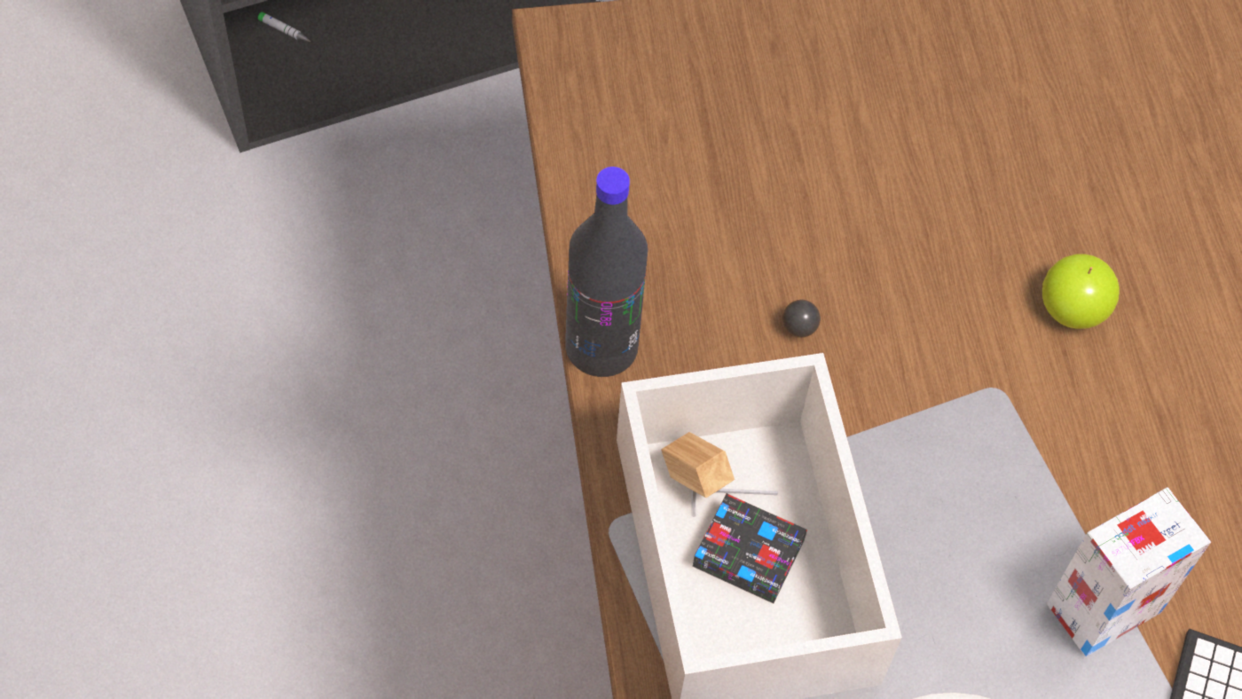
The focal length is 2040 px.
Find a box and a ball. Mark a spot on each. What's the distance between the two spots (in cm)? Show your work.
Box: pixel (750, 548), depth ≈ 197.2 cm
Ball: pixel (801, 318), depth ≈ 209.8 cm
Gap across the image ≈ 23.3 cm
Depth gap = 209.8 − 197.2 = 12.6 cm
Straight-line distance = √(gap across the image² + depth gap²) = √(23.3² + 12.6²) = 26.5 cm
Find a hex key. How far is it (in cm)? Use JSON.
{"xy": [730, 491], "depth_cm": 202.9}
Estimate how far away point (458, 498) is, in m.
2.738
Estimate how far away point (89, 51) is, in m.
3.085
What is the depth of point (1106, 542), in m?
1.840
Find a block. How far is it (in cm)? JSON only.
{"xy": [697, 464], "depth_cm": 197.4}
